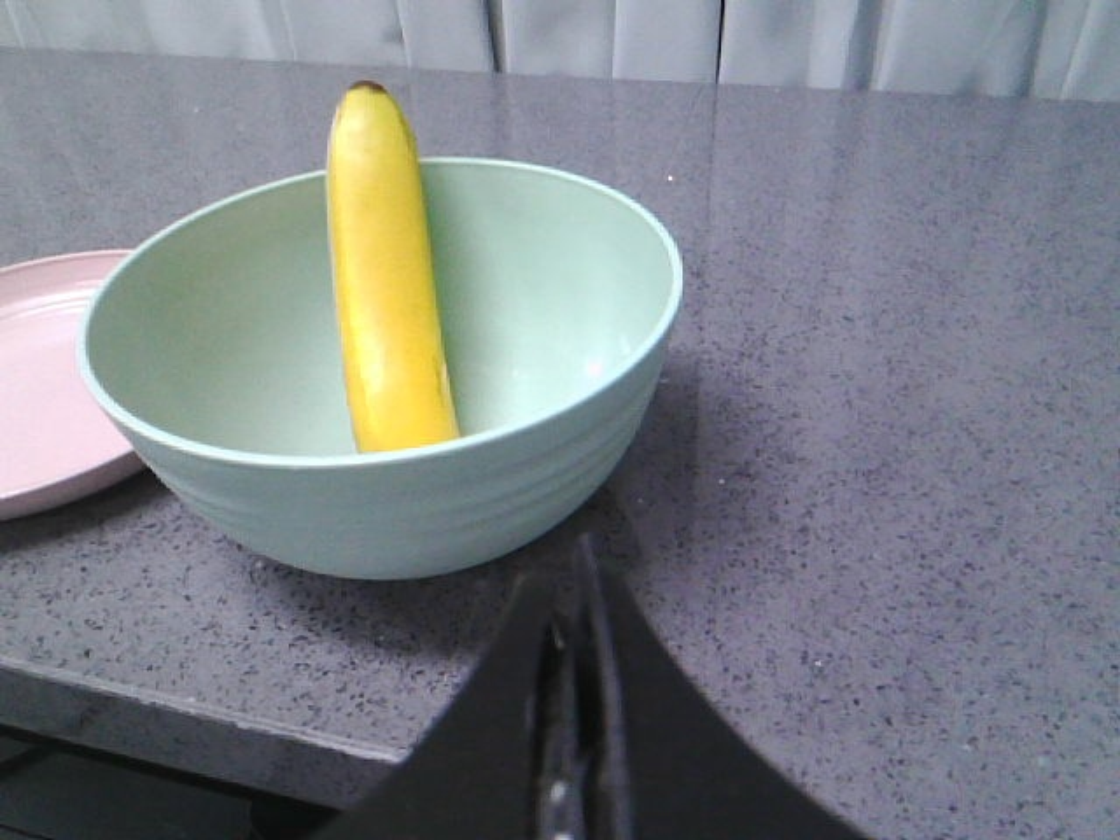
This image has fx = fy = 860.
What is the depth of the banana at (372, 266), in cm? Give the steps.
Physical size: about 3.8 cm
Opposite edges: (334, 272), (431, 257)
Size in the image = sqrt((431 - 334)^2 + (272 - 257)^2) = 98 px
Depth = focal length * physical size / size in the image = 860 * 3.8 / 98 = 33.3 cm
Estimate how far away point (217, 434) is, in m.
0.326
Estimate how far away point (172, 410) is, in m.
0.308
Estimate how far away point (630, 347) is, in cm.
33.4
